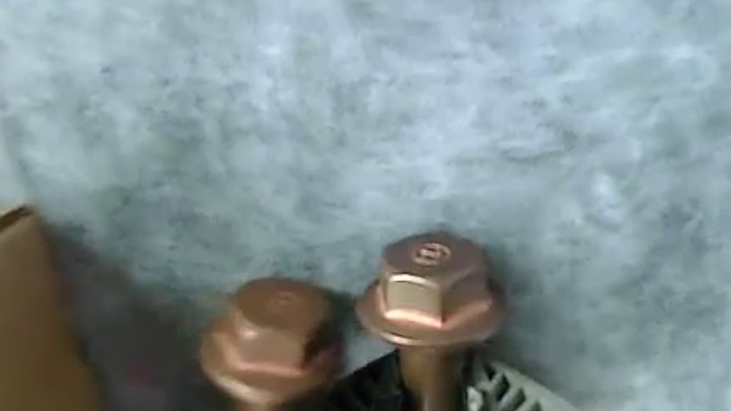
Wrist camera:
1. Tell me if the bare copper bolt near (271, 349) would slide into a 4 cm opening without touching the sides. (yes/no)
yes
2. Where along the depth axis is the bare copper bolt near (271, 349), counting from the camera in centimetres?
10.5 cm
